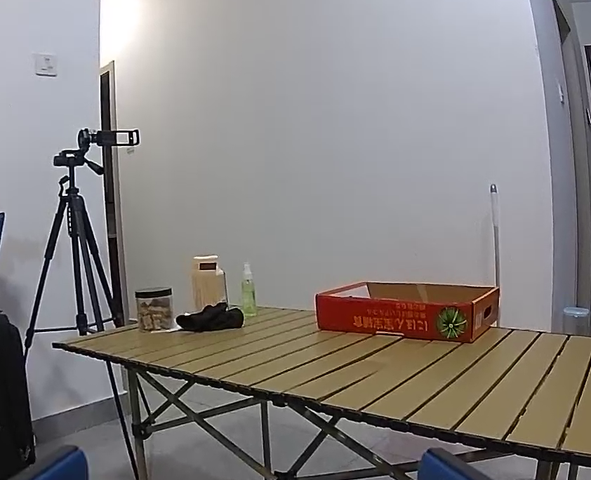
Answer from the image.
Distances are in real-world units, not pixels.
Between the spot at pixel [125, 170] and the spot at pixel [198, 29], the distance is 4 feet.
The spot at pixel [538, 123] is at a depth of 6 feet.
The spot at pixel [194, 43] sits 10 feet from the camera.
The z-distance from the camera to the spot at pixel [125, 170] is 12 feet.
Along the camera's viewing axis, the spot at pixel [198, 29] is 10 feet out.
